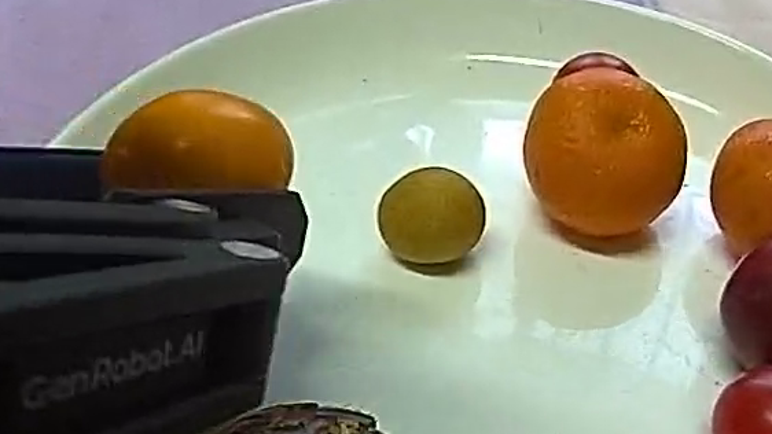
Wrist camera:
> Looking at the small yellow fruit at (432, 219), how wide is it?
Around 2.8 cm, I'd say.
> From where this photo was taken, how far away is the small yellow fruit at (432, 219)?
Around 21.4 cm.
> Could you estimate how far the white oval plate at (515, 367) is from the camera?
Estimated at 20.1 cm.
